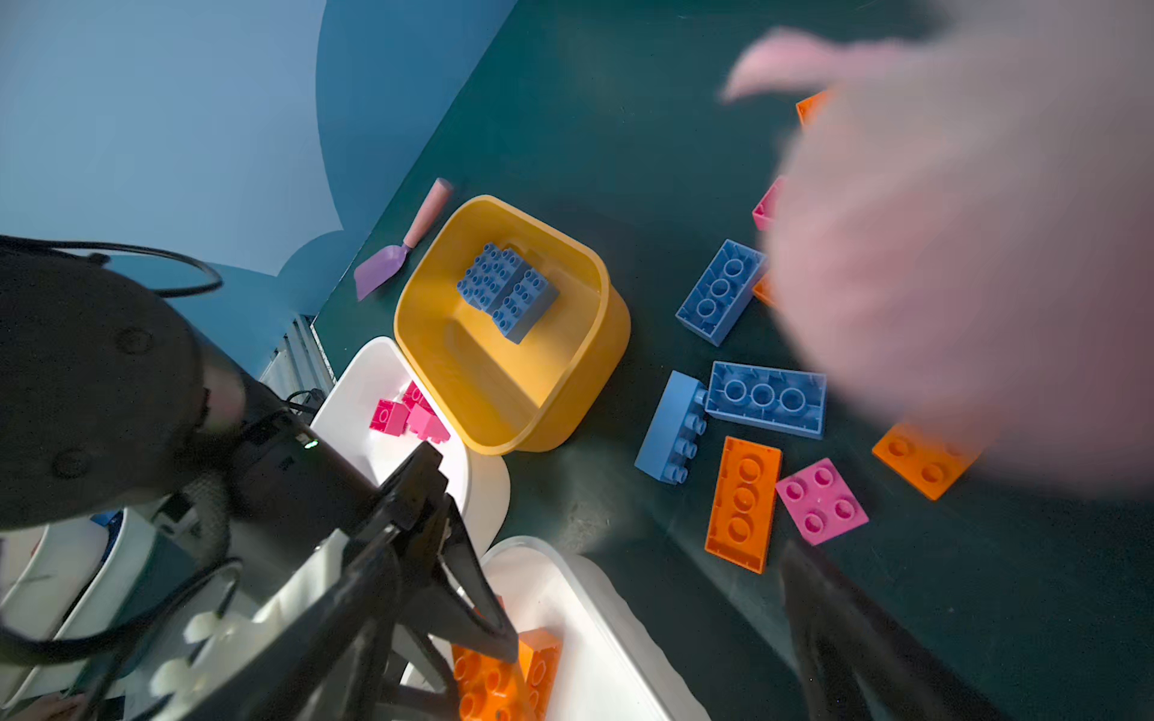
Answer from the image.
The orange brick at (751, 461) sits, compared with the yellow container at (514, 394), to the right in the photo.
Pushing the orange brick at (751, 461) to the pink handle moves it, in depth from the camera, farther
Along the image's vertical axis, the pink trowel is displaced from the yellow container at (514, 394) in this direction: up.
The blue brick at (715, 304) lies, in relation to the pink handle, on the right side of it in the image.
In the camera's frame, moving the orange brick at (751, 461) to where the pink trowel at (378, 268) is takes 16 inches to the left, 6 inches up and 14 inches forward.
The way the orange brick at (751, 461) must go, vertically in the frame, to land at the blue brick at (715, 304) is up.
